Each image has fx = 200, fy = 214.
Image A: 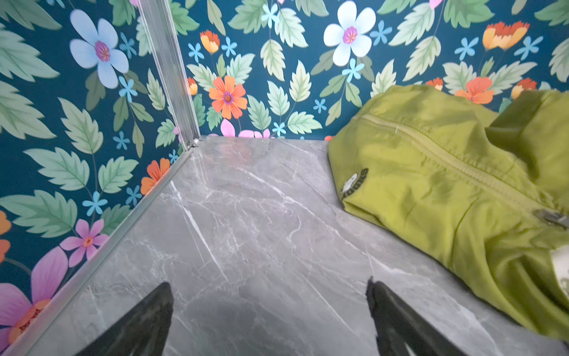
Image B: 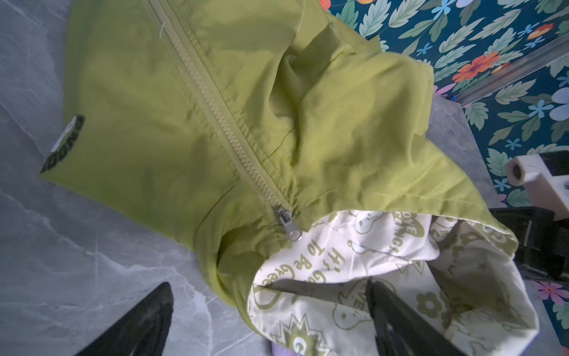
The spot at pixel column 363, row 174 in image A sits 25.3 cm from the camera.
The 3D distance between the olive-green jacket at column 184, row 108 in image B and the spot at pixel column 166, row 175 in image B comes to 5.0 cm.
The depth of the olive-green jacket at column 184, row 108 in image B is 15.1 cm.
